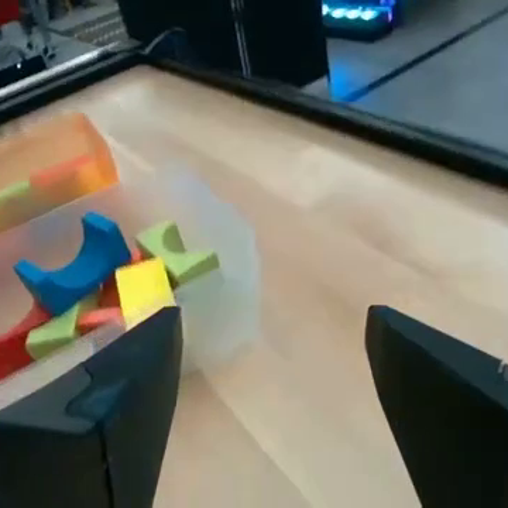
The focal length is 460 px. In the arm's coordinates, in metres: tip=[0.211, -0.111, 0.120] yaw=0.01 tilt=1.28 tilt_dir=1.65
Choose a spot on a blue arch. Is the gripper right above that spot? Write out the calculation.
Blue arch: at (75, 265)
Spot straight below the gripper: below the picture
Offset right in the picture ≈ -0.135 m
Offset up in the picture ≈ 0.155 m
Picture right, in the arm's axes = (cos(yaw), sin(yaw)) = (cos(0.01), sin(0.01)) = (1.000, 0.010)
Picture up, in the arm's axes = (-sin(yaw), cos(yaw)) = (-0.010, 1.000)
Move = offset right * picture right + offset up * picture up = -0.135 * (1.000, 0.010) + 0.155 * (-0.010, 1.000) = (-0.137, 0.154) m
Goal = tip + move = (0.211, -0.111) + (-0.137, 0.154) = (0.074, 0.043) m
Length of the move = sqrt((-0.137)^2 + 0.154^2) = 0.206 m
Lined up (within 0.02 m)? 0.206 >= 0.02, so no
